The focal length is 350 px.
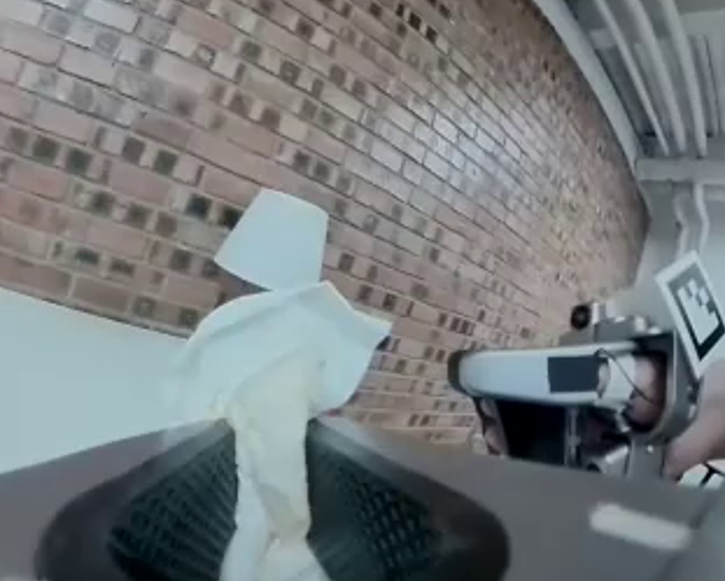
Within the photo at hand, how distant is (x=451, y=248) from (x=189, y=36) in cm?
95.0

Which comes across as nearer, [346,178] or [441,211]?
[346,178]

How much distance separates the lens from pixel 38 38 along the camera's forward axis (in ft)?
1.174

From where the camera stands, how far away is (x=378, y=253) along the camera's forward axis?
97.7 centimetres

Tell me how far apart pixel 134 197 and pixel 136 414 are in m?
0.422

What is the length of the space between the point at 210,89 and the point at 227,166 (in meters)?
0.168

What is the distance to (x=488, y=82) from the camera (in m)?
1.130

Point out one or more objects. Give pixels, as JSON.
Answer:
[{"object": "white tissue", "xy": [276, 362]}]

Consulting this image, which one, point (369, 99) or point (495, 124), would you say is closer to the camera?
point (369, 99)

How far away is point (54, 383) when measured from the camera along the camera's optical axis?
1.060 feet

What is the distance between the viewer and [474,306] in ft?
4.338

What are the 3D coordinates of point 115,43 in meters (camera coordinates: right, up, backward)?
(-0.440, 0.472, -0.453)

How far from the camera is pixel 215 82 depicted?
0.600 m

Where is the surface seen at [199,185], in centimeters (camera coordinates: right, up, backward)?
(-32.3, 21.2, -63.7)

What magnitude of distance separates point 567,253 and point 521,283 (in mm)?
482

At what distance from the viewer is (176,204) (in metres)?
0.617

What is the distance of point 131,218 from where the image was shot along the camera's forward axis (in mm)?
568

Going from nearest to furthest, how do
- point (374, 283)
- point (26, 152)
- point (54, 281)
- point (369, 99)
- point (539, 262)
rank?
point (26, 152)
point (54, 281)
point (369, 99)
point (374, 283)
point (539, 262)
